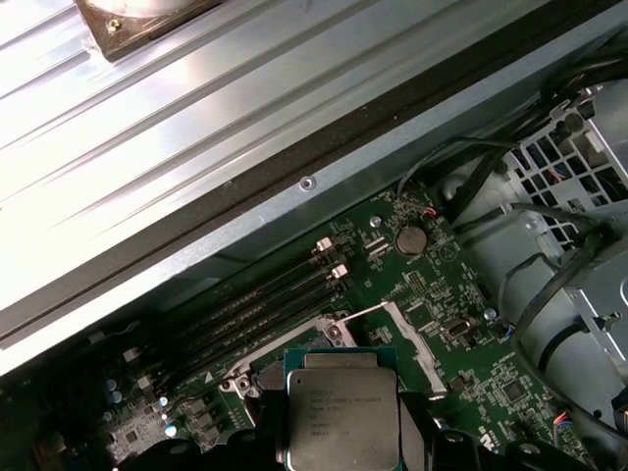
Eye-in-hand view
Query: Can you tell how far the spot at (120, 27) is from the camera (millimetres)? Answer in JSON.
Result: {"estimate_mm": 299}
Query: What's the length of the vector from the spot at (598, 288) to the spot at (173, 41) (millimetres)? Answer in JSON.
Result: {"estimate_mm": 332}
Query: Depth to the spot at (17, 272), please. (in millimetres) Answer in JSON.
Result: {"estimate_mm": 293}
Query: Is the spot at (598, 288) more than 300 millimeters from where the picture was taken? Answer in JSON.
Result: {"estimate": false}
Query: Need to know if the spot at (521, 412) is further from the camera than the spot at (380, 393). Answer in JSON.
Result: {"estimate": true}
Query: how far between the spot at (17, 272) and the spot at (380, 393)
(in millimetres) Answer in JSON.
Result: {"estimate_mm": 295}
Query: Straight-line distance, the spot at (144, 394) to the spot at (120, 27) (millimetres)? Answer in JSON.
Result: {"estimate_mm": 274}
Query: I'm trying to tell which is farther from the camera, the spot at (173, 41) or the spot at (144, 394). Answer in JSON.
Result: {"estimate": "spot at (173, 41)"}
